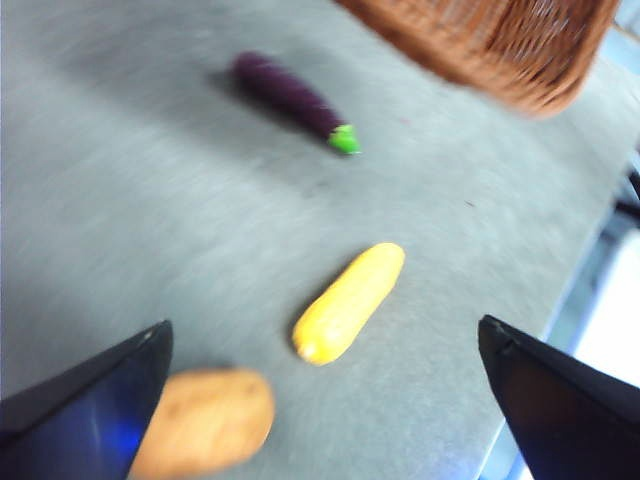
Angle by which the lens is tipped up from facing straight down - 37 deg
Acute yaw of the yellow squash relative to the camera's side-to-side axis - 54 deg
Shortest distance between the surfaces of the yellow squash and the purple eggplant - 12.9 cm
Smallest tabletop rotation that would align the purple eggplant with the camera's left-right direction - 36 deg
